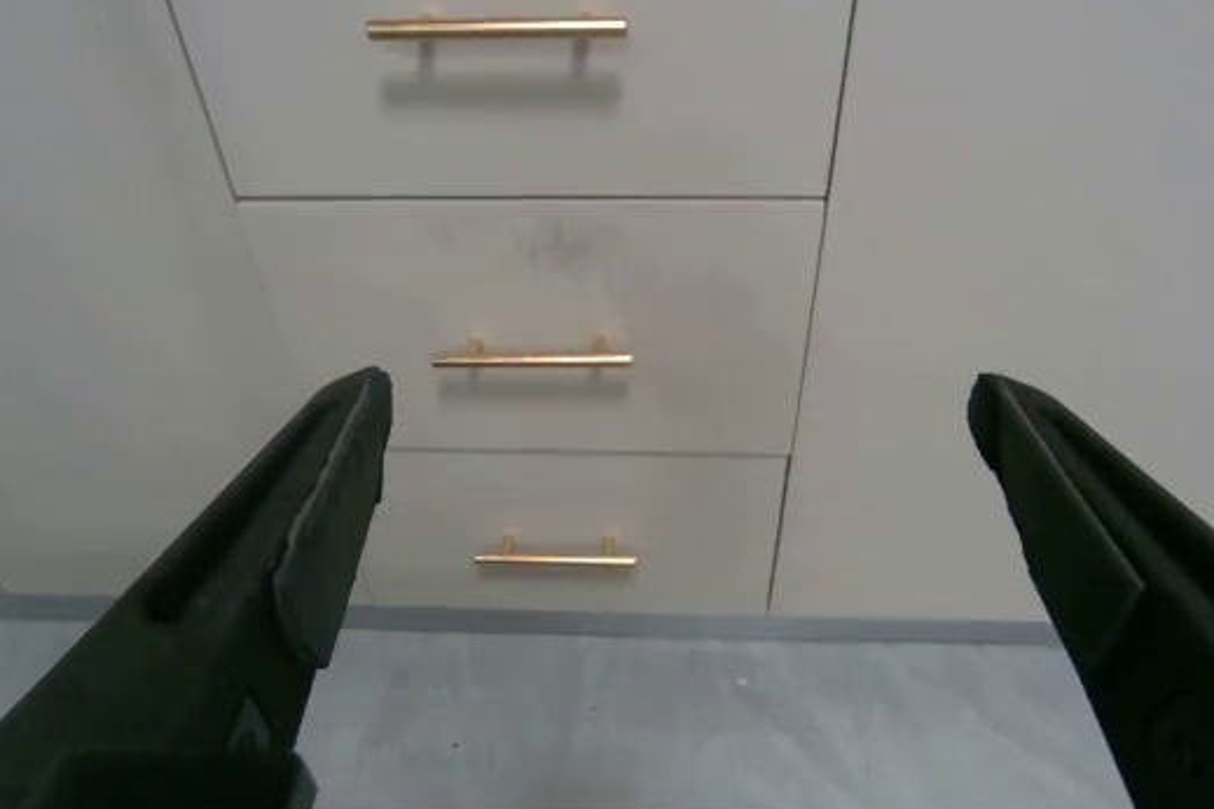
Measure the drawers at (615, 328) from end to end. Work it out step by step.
Real size ~ 40.3 cm
Endpoints: (281, 328), (803, 328)
Size in pixels = 803 - 281 = 522 px
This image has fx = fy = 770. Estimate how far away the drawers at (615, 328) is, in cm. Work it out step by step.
Distance = focal length * real size / size in pixels = 770 * 40.3 / 522 = 59.4 cm
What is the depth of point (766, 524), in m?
0.724
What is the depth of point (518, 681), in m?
0.780
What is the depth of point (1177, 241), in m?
0.533
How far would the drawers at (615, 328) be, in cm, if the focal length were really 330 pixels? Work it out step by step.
Distance = focal length * real size / size in pixels = 330 * 40.3 / 522 = 25.5 cm
